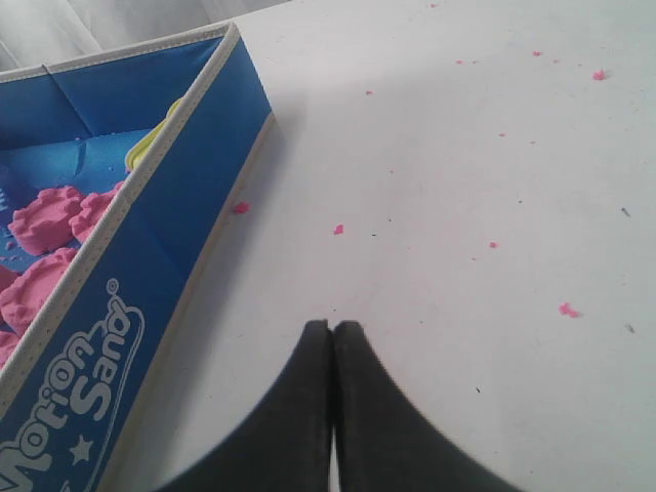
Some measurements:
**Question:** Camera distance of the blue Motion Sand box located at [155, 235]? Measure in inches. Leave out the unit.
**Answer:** 11.7

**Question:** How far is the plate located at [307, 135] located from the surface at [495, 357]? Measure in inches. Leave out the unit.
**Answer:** No plate visible

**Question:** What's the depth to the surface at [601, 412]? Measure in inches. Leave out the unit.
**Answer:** 8.3

